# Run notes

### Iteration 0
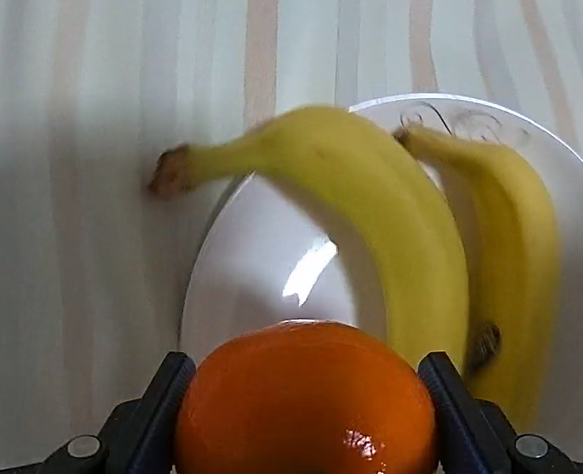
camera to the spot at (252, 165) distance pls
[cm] About 15.0 centimeters

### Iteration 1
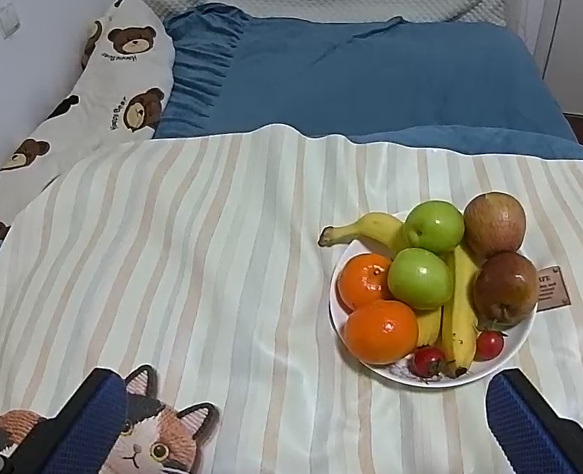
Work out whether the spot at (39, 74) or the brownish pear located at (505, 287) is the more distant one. The spot at (39, 74)
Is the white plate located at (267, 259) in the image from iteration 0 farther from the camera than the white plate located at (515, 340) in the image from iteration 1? No
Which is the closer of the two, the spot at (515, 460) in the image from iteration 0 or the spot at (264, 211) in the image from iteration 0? The spot at (515, 460) in the image from iteration 0
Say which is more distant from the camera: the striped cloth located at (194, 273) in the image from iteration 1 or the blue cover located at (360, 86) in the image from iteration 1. The blue cover
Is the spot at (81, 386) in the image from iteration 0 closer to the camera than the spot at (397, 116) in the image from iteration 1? Yes
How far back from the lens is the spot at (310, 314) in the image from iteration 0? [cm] About 16.7 centimeters
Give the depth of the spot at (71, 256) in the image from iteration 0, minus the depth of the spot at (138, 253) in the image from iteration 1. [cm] -30.0 centimeters
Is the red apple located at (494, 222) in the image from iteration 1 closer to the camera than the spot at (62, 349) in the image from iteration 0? No
